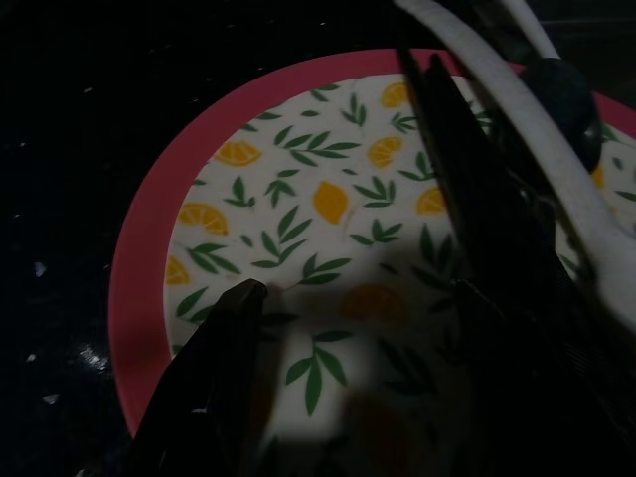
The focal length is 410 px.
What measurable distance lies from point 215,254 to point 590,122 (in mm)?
159

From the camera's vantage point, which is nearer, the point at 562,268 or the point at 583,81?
the point at 562,268

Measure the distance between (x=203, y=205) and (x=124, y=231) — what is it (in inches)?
1.05

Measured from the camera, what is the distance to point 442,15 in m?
0.204

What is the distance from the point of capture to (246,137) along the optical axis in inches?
6.42

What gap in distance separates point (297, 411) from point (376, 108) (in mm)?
126

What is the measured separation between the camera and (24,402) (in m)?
0.110

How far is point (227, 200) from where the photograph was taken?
146 millimetres

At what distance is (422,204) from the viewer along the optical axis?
0.500 ft

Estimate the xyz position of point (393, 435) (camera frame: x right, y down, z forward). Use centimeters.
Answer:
(1.9, 5.3, 10.7)

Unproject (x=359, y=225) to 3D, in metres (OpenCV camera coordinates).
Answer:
(0.013, -0.004, 0.145)

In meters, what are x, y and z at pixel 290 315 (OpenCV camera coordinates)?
(-0.010, 0.024, 0.124)

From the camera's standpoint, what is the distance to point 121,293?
0.122 metres

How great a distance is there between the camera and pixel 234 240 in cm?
13.7

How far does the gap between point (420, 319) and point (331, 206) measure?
5.1 cm

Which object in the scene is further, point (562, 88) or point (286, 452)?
point (562, 88)

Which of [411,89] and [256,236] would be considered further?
[411,89]

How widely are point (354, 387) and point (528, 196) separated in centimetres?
10.0

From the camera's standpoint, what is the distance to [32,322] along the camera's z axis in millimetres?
122

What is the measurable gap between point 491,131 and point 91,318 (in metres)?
0.166

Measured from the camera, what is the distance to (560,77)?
17.4 cm

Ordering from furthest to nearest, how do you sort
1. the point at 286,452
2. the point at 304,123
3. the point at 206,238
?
1. the point at 304,123
2. the point at 206,238
3. the point at 286,452

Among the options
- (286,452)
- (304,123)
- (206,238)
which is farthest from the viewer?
(304,123)
